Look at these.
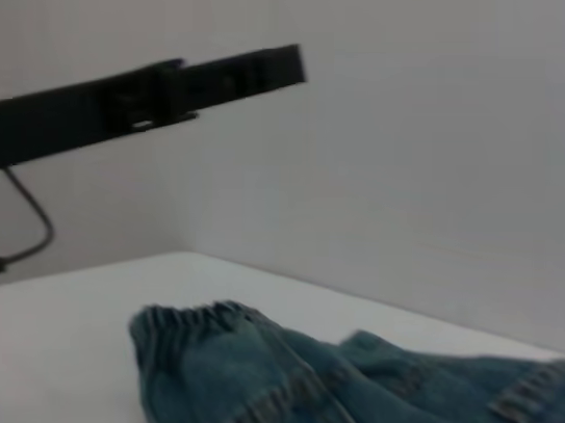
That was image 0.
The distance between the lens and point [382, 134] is 55.9 centimetres.
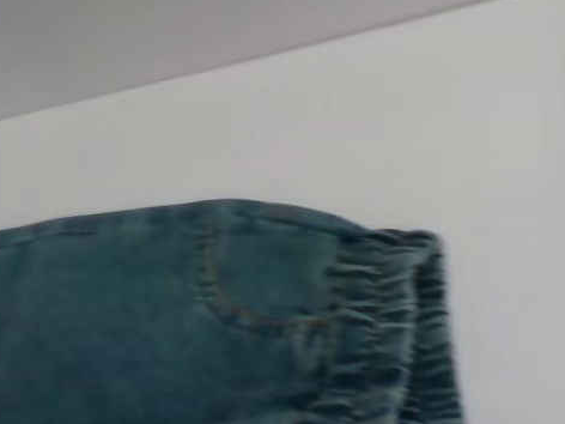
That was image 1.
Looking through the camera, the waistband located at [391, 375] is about 32.3 centimetres away.
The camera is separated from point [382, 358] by 33.1 centimetres.
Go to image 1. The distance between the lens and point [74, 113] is 52.7 centimetres.
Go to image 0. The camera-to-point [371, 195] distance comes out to 58.0 centimetres.
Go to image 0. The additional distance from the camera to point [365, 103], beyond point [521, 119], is 10.6 centimetres.
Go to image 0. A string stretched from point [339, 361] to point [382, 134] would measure 35.5 centimetres.
